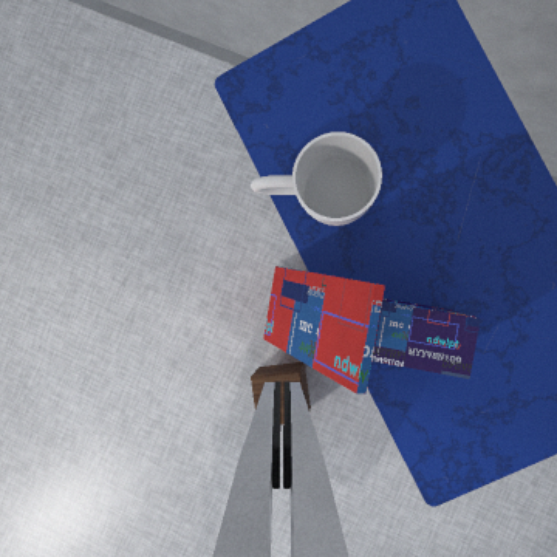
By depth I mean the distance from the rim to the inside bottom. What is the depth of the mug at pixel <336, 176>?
5.9 cm.

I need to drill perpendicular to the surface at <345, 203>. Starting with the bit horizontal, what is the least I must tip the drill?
90°.

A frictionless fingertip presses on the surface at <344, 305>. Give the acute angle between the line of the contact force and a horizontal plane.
32°.

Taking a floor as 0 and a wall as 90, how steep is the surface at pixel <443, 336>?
0°.

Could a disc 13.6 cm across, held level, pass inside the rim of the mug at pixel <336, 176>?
No.

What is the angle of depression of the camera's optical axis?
82°.

